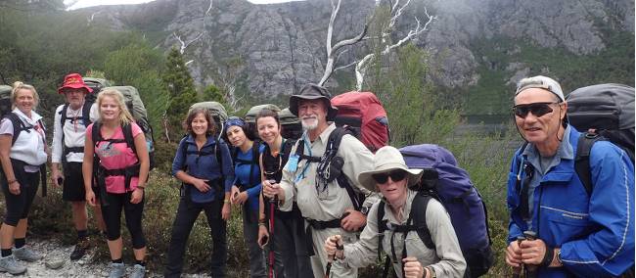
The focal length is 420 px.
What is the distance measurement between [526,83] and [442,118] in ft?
26.9

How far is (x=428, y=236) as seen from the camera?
233cm

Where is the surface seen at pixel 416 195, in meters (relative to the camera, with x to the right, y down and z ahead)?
(0.56, 0.32, 2.40)

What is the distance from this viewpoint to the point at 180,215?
4148 mm

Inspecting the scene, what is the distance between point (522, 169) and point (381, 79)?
7.87 m

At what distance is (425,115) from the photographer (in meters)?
10.1

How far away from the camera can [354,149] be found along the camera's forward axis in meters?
2.93

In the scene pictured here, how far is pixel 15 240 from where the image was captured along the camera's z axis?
16.0 ft

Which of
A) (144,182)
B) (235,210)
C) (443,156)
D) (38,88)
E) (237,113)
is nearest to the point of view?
(443,156)

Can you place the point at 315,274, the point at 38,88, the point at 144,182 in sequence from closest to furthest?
1. the point at 315,274
2. the point at 144,182
3. the point at 38,88

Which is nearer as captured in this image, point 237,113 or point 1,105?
point 1,105

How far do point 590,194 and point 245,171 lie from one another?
120 inches

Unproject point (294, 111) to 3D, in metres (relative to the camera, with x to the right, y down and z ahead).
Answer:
(-0.19, -0.23, 3.41)

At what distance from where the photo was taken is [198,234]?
18.4 feet

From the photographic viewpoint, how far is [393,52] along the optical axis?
10797 millimetres

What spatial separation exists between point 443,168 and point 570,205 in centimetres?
74

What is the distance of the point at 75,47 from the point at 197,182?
18455 millimetres

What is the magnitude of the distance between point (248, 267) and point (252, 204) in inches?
56.8

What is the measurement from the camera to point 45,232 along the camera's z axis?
592 centimetres

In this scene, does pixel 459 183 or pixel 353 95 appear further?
pixel 353 95

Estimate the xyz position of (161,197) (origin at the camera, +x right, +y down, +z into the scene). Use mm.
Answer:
(-2904, 1083, 7863)

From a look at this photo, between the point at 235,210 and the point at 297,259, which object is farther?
the point at 235,210

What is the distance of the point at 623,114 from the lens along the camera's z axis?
2139mm
